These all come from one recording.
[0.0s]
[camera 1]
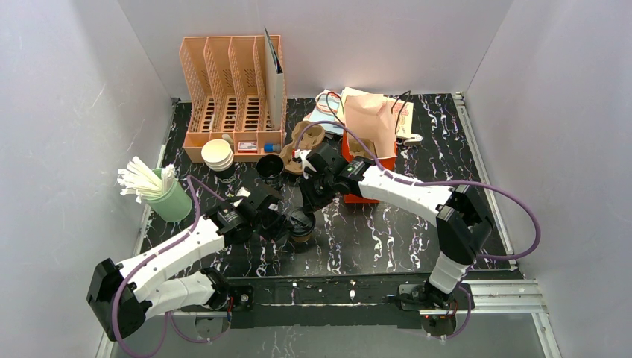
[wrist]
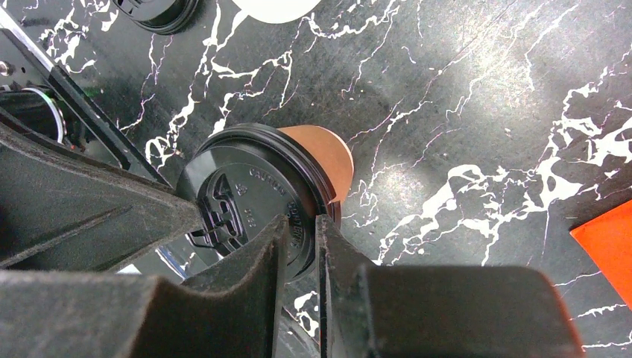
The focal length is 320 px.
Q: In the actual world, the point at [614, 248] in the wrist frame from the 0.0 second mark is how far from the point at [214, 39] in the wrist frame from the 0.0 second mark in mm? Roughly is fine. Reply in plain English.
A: I get 306 millimetres.
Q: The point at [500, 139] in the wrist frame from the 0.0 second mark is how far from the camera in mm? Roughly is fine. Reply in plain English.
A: Roughly 200 millimetres.
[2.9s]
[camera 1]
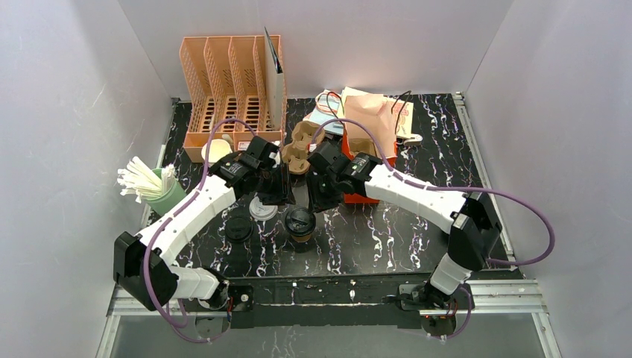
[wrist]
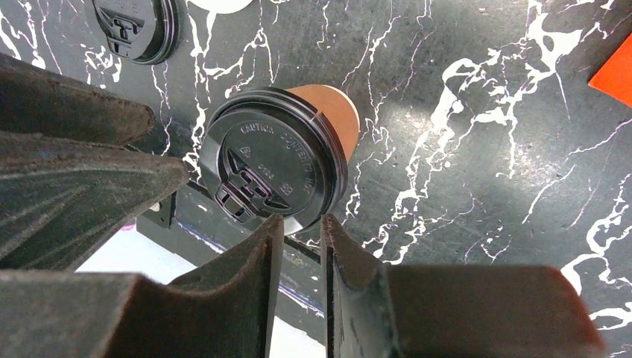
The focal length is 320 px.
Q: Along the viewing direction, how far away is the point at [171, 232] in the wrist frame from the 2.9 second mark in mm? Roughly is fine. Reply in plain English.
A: Looks like 415 millimetres.
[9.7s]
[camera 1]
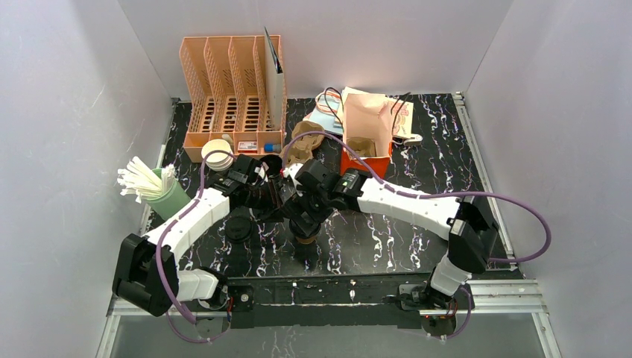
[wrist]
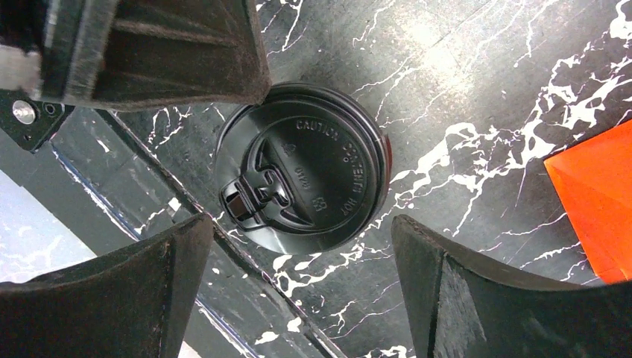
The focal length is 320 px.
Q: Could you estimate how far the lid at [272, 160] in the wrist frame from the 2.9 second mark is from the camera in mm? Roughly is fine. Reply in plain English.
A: Depth: 176 millimetres.
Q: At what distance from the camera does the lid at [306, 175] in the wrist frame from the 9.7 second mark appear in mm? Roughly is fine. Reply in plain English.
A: Close to 155 millimetres.
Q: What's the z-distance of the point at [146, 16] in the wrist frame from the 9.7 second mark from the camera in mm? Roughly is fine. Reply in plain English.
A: It's about 84 millimetres away.
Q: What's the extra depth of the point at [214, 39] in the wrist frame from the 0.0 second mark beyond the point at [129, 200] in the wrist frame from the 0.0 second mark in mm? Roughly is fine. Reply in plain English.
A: Roughly 109 millimetres farther from the camera.
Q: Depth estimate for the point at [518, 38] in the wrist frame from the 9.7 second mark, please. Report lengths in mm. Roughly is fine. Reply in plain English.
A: About 207 millimetres.
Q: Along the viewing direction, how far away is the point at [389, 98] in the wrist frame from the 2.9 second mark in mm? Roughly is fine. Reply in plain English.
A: 236 millimetres from the camera.
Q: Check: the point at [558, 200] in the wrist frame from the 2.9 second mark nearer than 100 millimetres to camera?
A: No.
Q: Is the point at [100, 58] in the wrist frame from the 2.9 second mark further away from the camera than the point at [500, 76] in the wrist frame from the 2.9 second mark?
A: Yes.
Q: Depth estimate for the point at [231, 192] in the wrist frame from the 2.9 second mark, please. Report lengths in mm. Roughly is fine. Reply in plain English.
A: 195 millimetres or so.
